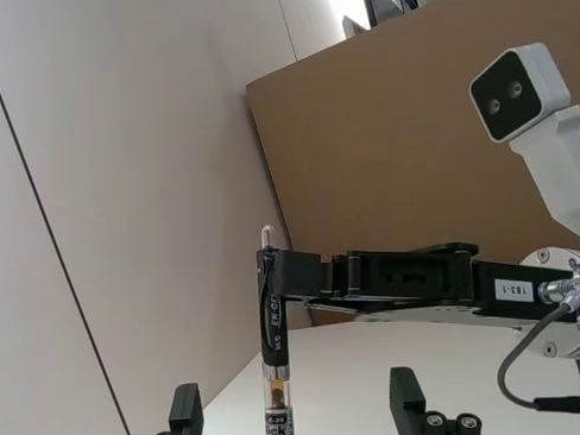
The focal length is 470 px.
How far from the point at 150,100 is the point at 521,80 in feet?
1.985

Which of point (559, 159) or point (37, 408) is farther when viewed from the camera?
point (37, 408)

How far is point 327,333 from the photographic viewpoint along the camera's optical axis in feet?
2.895

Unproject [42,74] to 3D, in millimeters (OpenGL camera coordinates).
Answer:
(-309, 178, -578)

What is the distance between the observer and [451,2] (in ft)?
2.516

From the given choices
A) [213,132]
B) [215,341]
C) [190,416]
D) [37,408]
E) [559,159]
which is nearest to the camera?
[190,416]

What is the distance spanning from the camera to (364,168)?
35.26 inches

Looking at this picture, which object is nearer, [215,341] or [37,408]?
[37,408]

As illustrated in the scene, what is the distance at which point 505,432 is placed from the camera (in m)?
0.491

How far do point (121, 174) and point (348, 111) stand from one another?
0.436 metres

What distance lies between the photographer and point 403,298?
19.6 centimetres

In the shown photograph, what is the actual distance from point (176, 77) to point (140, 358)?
481 millimetres

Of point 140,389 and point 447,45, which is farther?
point 447,45

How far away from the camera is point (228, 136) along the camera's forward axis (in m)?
0.935

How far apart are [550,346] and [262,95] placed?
803 mm

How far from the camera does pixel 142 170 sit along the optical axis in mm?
701

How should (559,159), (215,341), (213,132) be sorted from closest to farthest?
(559,159) → (215,341) → (213,132)

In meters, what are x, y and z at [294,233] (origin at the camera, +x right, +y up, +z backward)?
(0.008, -0.035, -0.999)

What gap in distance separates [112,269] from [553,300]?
52.8 cm

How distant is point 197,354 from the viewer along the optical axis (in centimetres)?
71.9

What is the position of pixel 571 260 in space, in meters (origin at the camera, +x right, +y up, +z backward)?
(0.144, -0.022, -0.241)

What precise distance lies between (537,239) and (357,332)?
0.344m

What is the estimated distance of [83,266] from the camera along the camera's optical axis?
1.873ft
